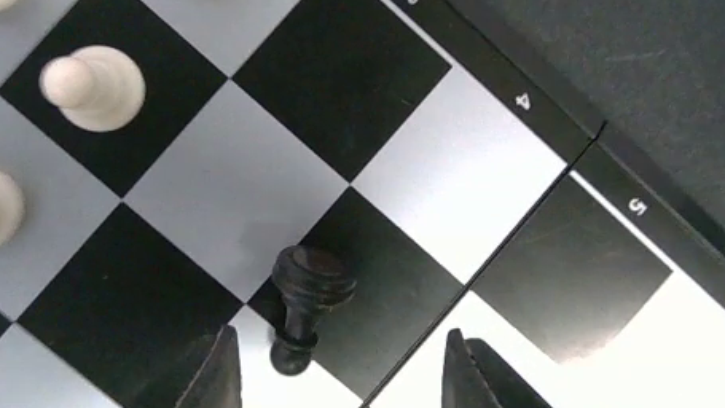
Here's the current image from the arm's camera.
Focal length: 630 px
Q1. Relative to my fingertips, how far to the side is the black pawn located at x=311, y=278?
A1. 0.6 cm to the left

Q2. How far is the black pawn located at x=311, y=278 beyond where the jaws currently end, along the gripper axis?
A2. About 1.8 cm

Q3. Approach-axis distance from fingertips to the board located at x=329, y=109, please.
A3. About 4.3 cm

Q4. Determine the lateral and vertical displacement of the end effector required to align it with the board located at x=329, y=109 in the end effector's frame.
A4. 0.3 cm to the left; 2.6 cm up

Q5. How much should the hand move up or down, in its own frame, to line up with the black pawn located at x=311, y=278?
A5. 0.3 cm up

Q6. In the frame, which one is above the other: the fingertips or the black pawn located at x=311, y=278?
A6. The black pawn located at x=311, y=278

